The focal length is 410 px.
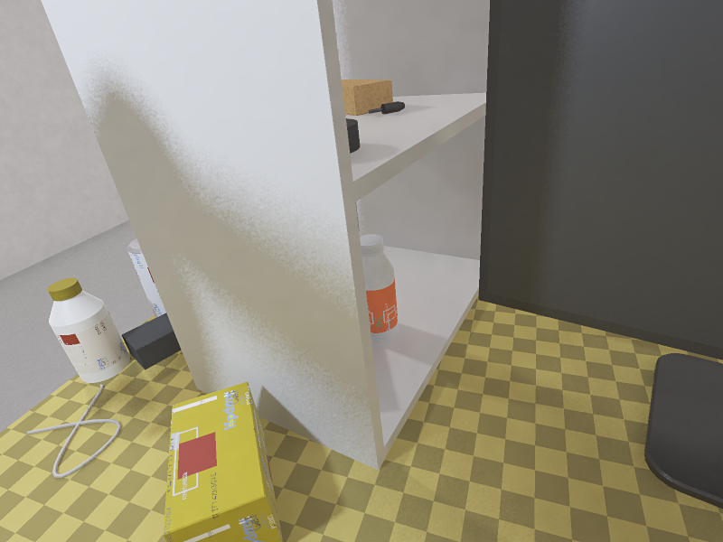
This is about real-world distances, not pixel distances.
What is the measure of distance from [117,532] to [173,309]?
0.191 metres

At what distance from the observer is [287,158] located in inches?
9.81

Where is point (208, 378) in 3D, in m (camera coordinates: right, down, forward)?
(-0.166, 0.117, 0.449)

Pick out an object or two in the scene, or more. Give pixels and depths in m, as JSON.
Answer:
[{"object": "plug", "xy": [389, 107], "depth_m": 0.455}, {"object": "bottle", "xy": [380, 289], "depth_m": 0.458}]

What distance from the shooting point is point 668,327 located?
34.5 cm

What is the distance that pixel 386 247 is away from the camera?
71.9 centimetres

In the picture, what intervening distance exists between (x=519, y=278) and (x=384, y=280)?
0.454 feet

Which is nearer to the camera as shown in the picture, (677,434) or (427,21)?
(677,434)

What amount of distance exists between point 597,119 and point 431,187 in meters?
0.327

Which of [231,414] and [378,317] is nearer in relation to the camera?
[231,414]

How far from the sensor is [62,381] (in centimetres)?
189.9

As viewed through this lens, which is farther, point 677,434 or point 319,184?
point 677,434

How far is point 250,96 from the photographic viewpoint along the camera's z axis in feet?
0.792

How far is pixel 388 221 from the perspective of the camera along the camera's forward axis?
2.284 ft

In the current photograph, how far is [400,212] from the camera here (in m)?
0.675

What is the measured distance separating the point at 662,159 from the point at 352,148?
0.731 feet

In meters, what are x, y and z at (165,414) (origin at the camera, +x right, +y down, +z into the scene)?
(-0.211, 0.154, 0.447)

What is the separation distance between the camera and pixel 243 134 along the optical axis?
10.15 inches
